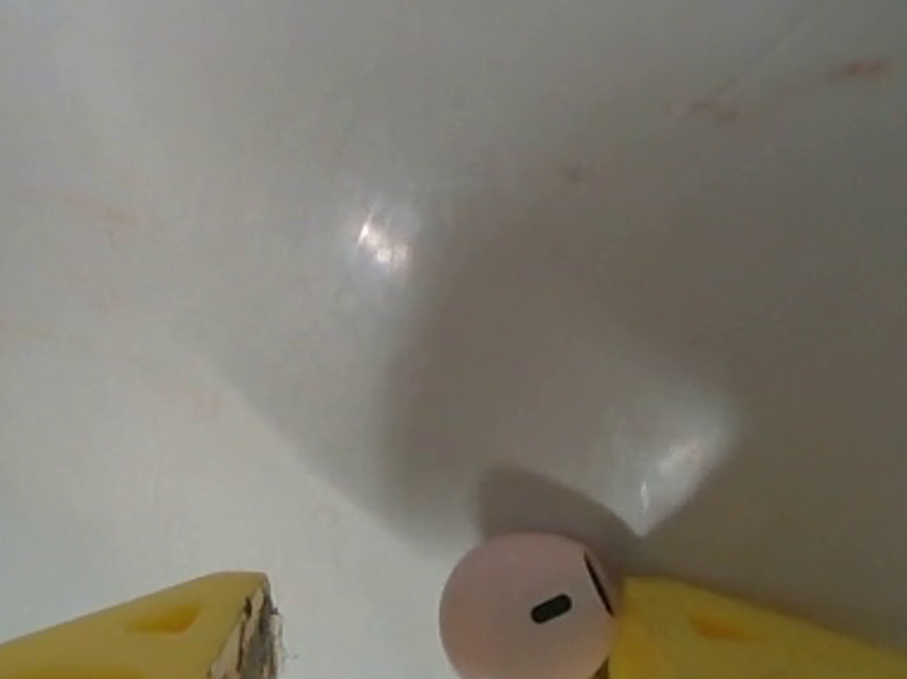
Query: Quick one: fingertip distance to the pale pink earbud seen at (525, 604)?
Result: I'd put it at 1.3 centimetres.
